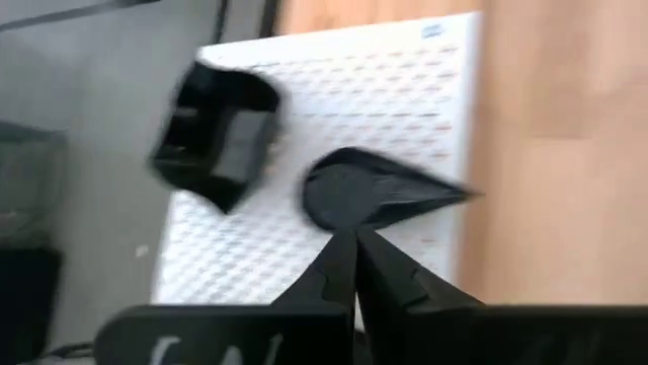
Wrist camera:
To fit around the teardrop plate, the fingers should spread 0.037 metres.
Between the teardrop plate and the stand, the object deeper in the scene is the stand.
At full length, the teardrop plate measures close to 0.077 metres.
